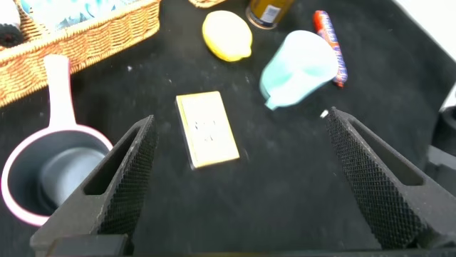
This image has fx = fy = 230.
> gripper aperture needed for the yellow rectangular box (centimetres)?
6
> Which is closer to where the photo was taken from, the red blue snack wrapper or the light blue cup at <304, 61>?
light blue cup
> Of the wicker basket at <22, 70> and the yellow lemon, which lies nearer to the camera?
wicker basket
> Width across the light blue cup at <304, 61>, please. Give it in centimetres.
7
